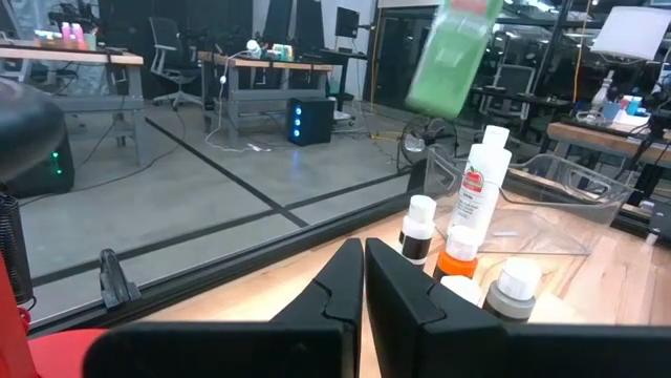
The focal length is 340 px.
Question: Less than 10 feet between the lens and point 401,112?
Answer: no

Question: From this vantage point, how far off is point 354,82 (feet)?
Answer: approx. 17.4 feet

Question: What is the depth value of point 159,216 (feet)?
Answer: approx. 6.8 feet

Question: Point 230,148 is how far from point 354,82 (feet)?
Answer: approx. 8.8 feet

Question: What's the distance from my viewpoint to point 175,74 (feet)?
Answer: approx. 13.8 feet

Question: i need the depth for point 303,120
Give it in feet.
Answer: approx. 11.9 feet

